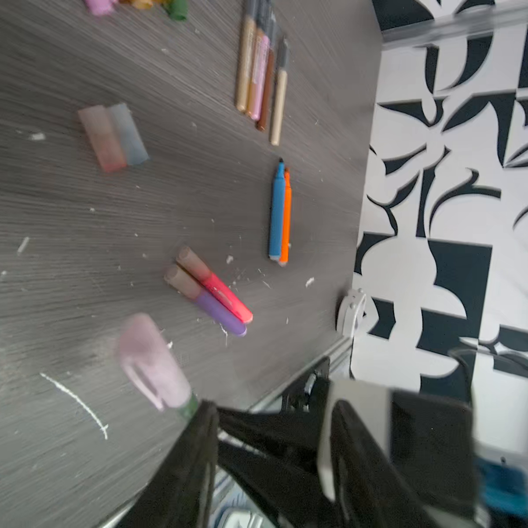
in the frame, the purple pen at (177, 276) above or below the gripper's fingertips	above
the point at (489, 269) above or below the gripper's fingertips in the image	above
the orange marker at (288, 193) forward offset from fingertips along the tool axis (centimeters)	32.3
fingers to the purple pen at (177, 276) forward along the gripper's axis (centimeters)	15.6
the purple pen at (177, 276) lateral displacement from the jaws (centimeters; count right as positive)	-7.8
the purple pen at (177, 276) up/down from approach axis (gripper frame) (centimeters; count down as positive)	4.2
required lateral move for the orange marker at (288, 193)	right
